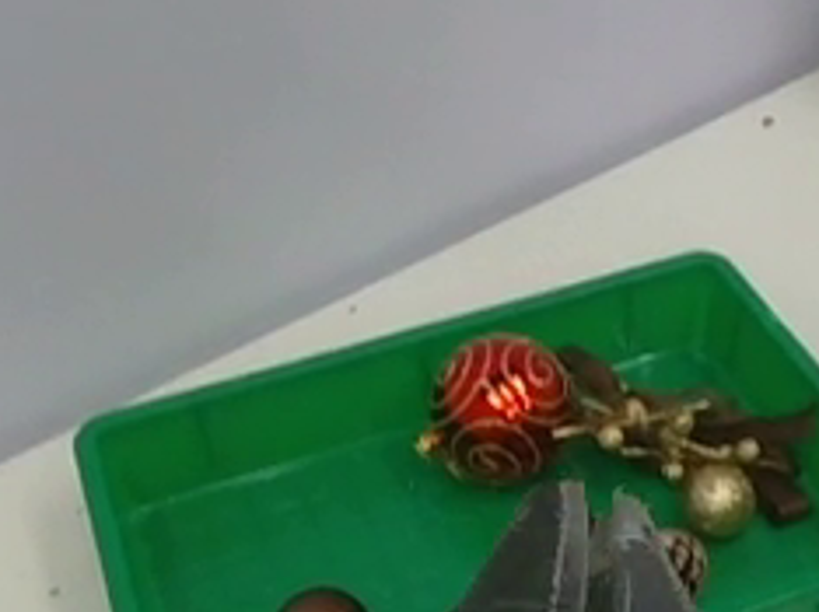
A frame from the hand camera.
Suppose the image is rotated so its right edge becomes the top edge. Would the red ornament near (505, 389) be below or above the gold ornament near (715, 491)?
[1] below
[2] above
Answer: [1]
Is the gold ornament near (715, 491)'s center x pixel coordinate less than the red ornament near (505, 389)'s?
[1] no
[2] yes
Answer: [1]
